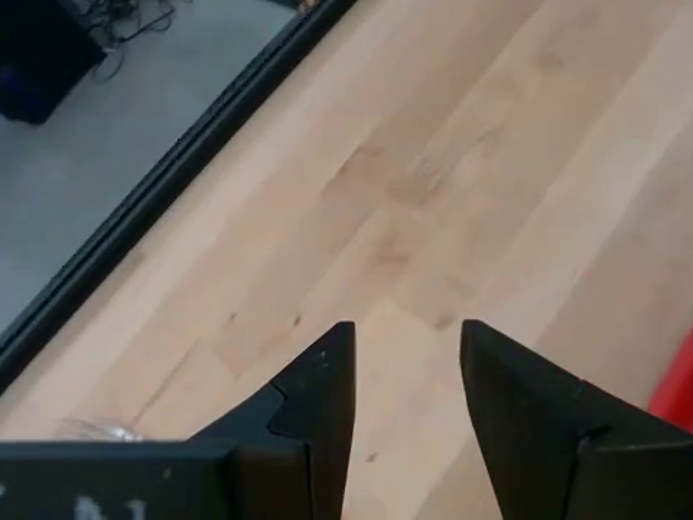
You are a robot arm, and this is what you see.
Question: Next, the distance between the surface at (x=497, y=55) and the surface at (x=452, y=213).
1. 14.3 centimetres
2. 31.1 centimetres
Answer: 1

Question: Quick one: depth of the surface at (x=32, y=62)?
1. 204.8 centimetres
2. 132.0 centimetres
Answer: 1

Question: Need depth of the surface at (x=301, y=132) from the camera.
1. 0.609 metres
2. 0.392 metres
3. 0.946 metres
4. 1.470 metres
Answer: 2

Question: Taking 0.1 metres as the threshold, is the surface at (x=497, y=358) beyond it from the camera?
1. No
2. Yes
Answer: 1

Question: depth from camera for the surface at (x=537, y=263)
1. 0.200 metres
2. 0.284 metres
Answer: 2

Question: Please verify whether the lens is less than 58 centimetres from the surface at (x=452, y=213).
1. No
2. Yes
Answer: 2

